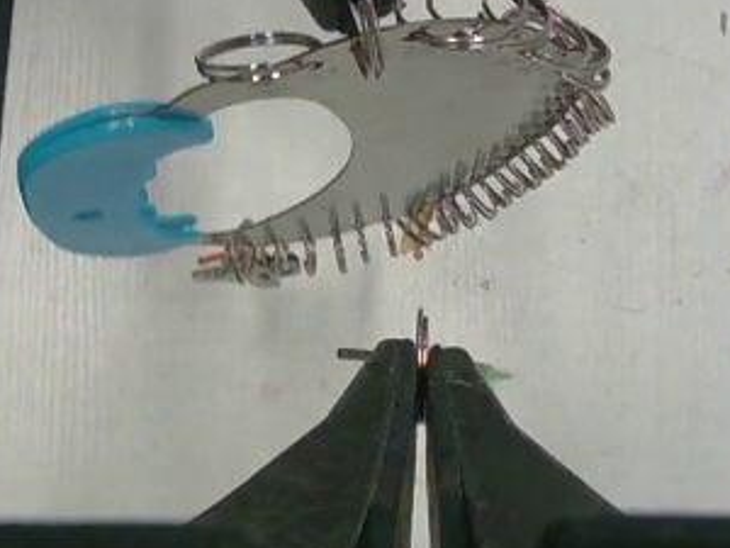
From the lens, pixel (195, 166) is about 44.5 cm away.
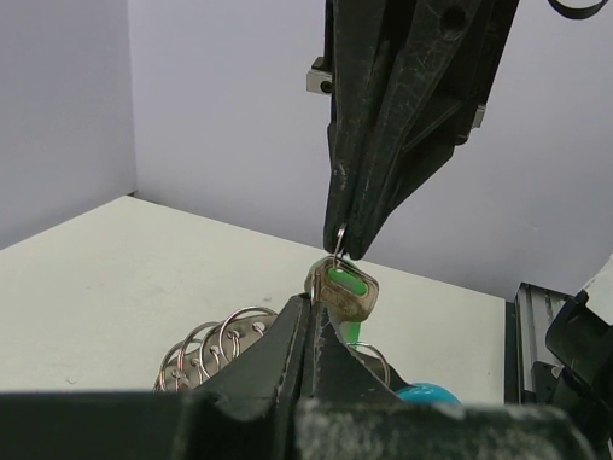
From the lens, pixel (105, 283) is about 64.6 cm away.
